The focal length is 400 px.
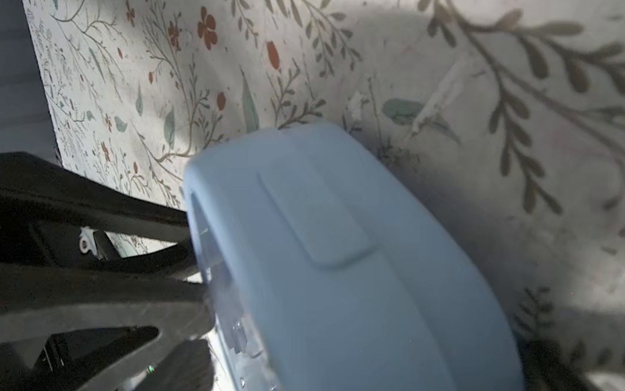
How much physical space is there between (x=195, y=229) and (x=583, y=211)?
0.10 m

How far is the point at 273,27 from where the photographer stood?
0.13 meters

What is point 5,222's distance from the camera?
0.15 m

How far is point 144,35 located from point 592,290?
235mm

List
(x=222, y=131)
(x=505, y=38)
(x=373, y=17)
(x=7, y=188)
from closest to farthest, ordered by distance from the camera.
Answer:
(x=505, y=38), (x=373, y=17), (x=7, y=188), (x=222, y=131)

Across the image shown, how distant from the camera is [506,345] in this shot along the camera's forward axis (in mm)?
82

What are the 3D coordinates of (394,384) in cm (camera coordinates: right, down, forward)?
(1.5, 3.1, 7.4)

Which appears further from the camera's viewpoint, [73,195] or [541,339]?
[73,195]

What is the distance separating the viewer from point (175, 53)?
0.660ft

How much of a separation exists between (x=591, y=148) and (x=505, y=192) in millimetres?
21

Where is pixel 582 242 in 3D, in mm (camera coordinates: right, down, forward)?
(56, 9, 77)

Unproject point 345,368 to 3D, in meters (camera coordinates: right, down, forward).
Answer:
(0.006, 0.028, 0.075)

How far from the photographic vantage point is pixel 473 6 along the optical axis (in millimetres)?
77

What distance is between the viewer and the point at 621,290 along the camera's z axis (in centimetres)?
7.4

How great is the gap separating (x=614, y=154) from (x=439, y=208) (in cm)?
4.4

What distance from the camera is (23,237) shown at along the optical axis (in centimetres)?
15.7

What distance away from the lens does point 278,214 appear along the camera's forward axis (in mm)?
92

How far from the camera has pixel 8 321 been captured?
0.12m

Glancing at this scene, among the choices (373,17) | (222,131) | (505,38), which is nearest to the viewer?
(505,38)

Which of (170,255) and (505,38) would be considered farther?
(170,255)

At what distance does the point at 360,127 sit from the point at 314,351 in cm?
6.2

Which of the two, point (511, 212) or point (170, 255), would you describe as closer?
point (511, 212)

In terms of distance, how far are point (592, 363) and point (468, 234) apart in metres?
0.04
